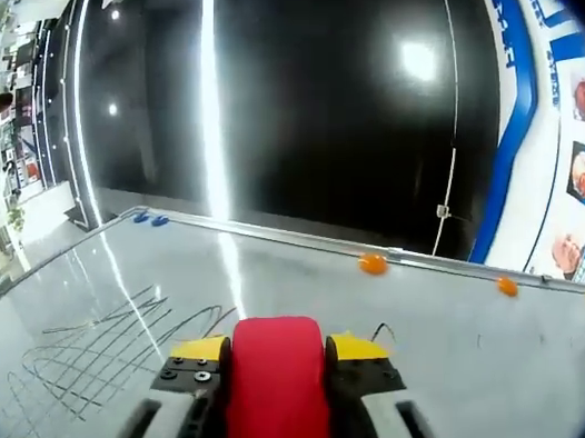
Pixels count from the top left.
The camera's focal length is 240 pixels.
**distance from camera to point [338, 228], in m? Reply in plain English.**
From the viewpoint of this photo, point [338, 228] is 1.83 m away.

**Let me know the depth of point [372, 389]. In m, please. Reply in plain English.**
The camera's distance to point [372, 389] comes out to 0.06 m.

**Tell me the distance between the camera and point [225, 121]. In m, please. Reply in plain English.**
The camera's distance to point [225, 121] comes out to 1.73 m.

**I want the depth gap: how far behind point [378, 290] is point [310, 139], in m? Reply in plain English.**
Depth-wise, point [310, 139] exceeds point [378, 290] by 1.44 m.

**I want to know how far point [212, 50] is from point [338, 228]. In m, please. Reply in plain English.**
The distance of point [212, 50] from point [338, 228] is about 1.77 m.

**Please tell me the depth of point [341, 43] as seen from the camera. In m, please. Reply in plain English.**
From where the picture was taken, point [341, 43] is about 1.25 m away.

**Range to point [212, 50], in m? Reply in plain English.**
Point [212, 50] is at a depth of 1.42 m.

